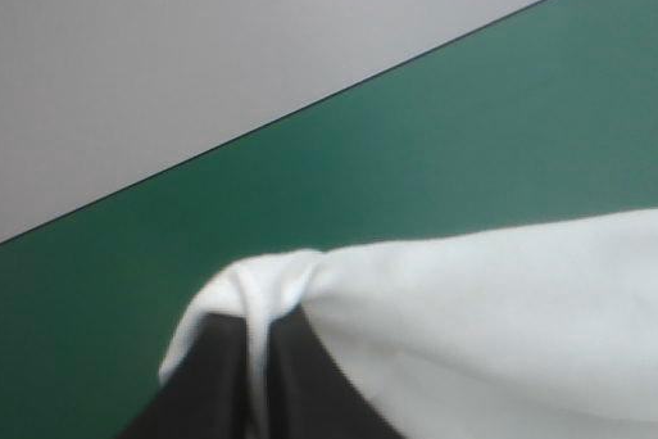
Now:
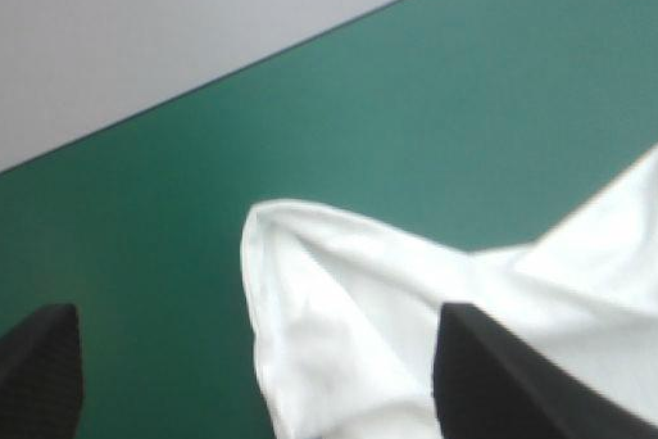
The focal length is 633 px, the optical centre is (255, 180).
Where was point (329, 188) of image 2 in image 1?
[391, 222]
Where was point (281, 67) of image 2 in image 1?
[348, 104]
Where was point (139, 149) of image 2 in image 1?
[211, 183]
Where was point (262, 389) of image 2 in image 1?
hidden
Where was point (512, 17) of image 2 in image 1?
[587, 50]
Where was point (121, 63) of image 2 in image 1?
[198, 102]
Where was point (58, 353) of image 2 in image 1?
on the gripper
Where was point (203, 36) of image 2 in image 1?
[274, 75]
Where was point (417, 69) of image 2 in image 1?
[485, 105]
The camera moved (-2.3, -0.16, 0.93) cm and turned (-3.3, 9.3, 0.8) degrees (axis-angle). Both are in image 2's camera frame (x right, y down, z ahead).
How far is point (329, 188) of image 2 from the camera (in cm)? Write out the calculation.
Same point in image 1: (391, 222)
Lens distortion: small
Without the rotation = (391, 222) rotated by (3.3, -9.3, -0.8) degrees = (286, 184)
Parallax in x = 286 − 329 = -43 px
Pixels from centre = 286 − 255 = 31 px
Depth = (focal length × move right − pixels from centre × move ahead) ÷ parallax = (633 × (-2.3) − 31 × 0.93) ÷ (-43) = (-1455.9 − 28.83) ÷ (-43) = -1484.73 ÷ (-43) = 34.5 cm
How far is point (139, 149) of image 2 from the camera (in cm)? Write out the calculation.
Same point in image 1: (211, 183)
Lens distortion: small
Without the rotation = (211, 183) rotated by (3.3, -9.3, -0.8) degrees = (105, 147)
Parallax in x = 105 − 139 = -34 px
Pixels from centre = 105 − 255 = -150 px
Depth = (focal length × move right − pixels from centre × move ahead) ÷ parallax = (633 × (-2.3) − (-150) × 0.93) ÷ (-34) = (-1455.9 − (-139.5)) ÷ (-34) = -1316.4 ÷ (-34) = 38.7 cm
